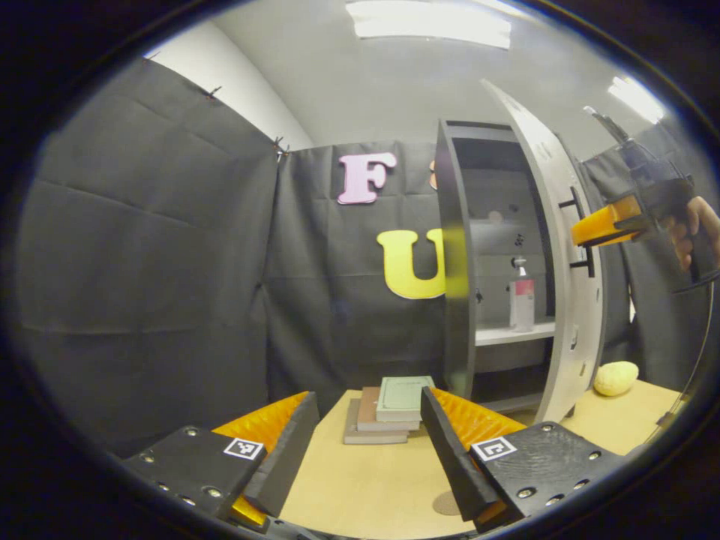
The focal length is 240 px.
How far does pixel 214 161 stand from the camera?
0.75 m

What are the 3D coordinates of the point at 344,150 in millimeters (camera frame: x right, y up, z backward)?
(-91, 754, -1180)

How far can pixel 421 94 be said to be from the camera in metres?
1.70

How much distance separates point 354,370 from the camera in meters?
0.94

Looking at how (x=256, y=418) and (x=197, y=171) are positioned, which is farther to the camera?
(x=197, y=171)

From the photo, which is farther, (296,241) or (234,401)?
(296,241)

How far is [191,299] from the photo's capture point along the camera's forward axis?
64.8cm

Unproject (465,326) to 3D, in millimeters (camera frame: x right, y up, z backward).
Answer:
(237, -145, -491)

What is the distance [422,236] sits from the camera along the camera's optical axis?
3.269 feet

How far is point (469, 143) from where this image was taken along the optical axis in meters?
0.58

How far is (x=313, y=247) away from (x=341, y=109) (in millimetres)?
2131

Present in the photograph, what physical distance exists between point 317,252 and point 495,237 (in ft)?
2.42

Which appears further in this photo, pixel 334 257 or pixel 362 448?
pixel 334 257

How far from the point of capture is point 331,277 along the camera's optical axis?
1.02 metres

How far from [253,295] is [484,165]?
1117 mm

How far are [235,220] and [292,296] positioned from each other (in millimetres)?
444

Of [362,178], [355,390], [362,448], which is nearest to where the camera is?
[362,448]

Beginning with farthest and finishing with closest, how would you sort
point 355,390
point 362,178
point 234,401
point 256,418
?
point 362,178
point 355,390
point 234,401
point 256,418

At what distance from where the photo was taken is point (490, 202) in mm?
781

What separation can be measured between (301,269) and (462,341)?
74.0 centimetres

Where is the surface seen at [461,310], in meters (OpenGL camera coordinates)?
(0.242, -0.109, -0.528)

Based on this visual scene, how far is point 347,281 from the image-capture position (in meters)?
1.00

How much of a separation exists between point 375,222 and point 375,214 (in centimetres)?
4.4
